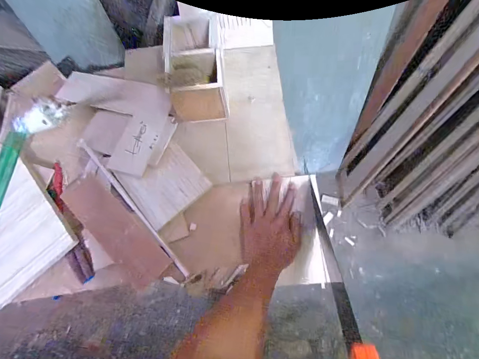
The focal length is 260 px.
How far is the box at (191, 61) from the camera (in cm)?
57.6
